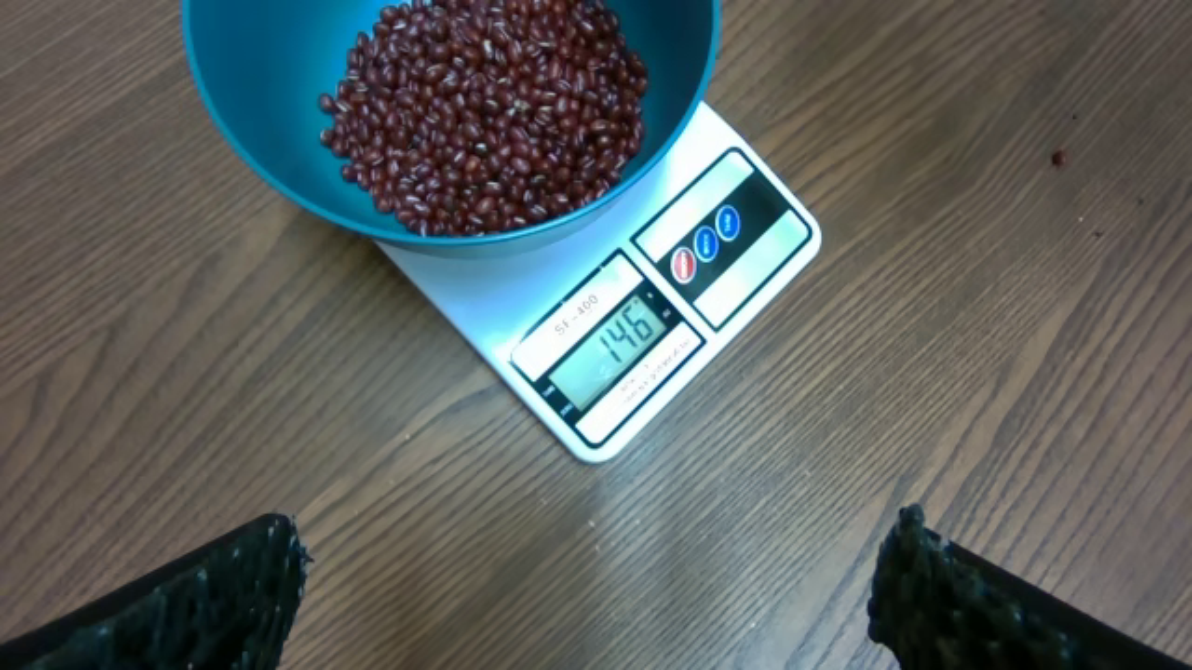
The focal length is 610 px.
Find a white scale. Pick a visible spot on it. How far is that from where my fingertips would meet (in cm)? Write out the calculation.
Where the fingertips would meet: pixel (593, 551), depth ≈ 9.5 cm
White scale: pixel (598, 317), depth ≈ 25.9 cm
Forward = object depth - fingertip depth = 25.9 - 9.5 = 16.4 cm
Right of the fingertips ≈ 0.1 cm
Down from the fingertips ≈ -4.2 cm
Total distance = √(forward² + right² + down²) = √(16.4² + 0.1² + (-4.2)²) = 16.9 cm
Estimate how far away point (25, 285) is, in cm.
26.5
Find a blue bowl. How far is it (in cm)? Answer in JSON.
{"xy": [267, 45], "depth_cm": 21.4}
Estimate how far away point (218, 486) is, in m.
0.253
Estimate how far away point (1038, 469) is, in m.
0.280
